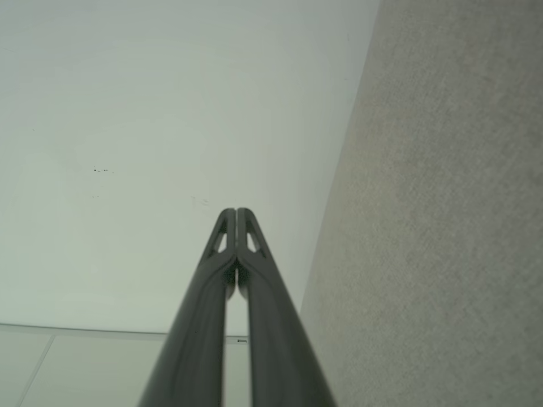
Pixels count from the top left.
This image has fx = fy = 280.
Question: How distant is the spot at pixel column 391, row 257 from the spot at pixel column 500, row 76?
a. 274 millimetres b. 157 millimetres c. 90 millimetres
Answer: b

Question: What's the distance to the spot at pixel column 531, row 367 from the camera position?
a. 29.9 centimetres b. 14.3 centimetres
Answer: b

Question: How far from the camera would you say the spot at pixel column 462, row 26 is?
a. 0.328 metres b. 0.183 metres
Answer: b

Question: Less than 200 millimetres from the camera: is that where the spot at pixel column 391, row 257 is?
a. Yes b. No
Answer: b

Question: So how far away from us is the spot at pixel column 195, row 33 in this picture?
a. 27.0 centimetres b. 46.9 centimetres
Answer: b

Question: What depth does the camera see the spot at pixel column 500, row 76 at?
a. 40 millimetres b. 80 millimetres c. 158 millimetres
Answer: c

